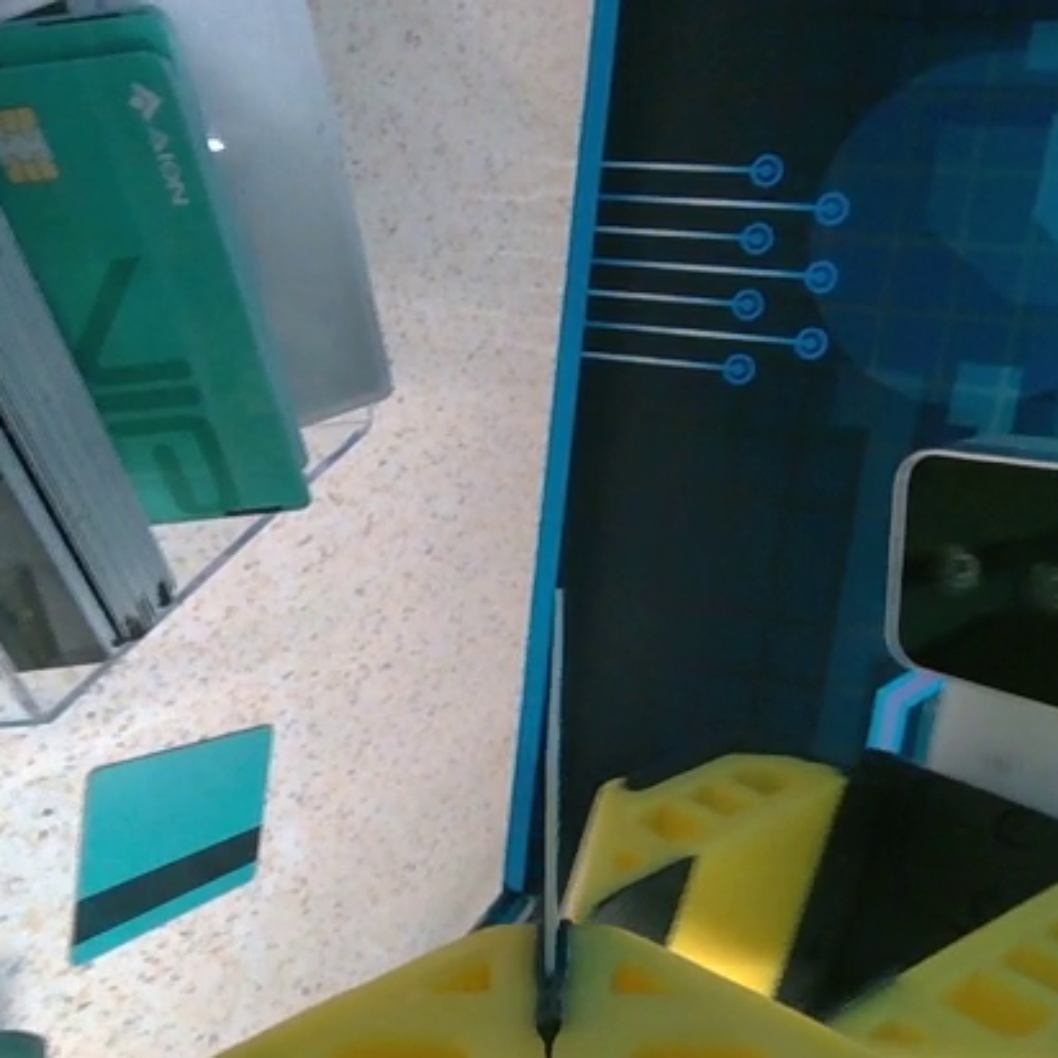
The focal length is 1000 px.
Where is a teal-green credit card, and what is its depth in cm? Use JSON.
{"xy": [88, 142], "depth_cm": 15.4}
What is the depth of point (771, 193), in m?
0.57
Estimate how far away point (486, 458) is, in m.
0.48
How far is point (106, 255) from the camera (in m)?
0.17
